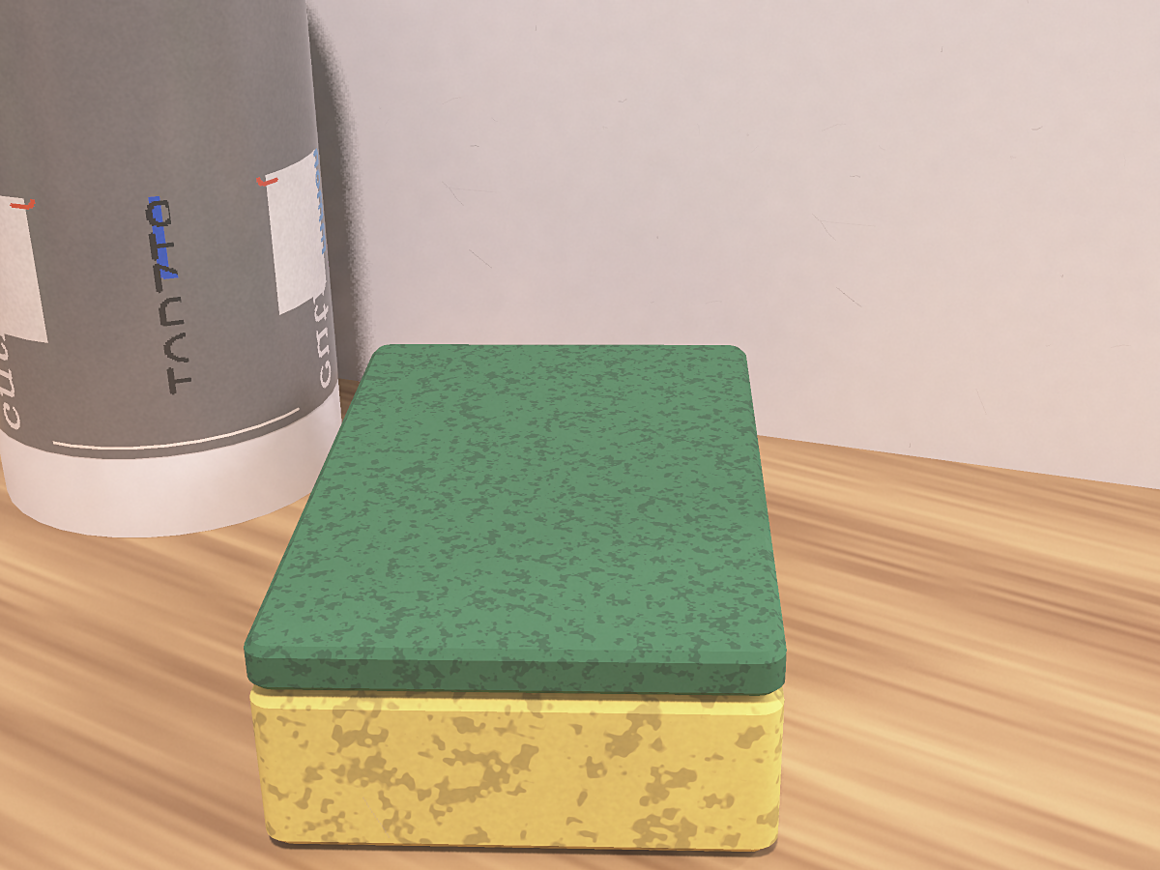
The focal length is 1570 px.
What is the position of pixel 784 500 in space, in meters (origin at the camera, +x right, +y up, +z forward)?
(0.036, -0.012, 0.278)

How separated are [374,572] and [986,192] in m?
0.134

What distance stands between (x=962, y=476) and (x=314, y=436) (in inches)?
4.63

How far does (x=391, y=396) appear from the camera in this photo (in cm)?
24.8

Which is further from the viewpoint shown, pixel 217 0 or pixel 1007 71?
pixel 1007 71

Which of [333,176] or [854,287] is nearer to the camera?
[854,287]

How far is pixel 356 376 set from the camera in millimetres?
331

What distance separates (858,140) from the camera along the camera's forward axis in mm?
273

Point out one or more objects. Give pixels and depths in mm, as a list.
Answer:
- sponge (529,609): 188 mm

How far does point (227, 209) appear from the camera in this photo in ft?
0.827

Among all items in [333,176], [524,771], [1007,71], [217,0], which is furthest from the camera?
[333,176]

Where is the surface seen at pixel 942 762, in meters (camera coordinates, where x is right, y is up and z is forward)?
(0.048, -0.043, 0.208)

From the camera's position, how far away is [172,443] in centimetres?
26.2

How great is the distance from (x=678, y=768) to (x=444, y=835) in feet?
0.099

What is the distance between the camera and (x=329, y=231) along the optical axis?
0.319 m

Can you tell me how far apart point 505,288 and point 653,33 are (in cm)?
6.0

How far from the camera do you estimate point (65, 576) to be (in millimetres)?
257

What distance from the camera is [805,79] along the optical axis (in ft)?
0.893
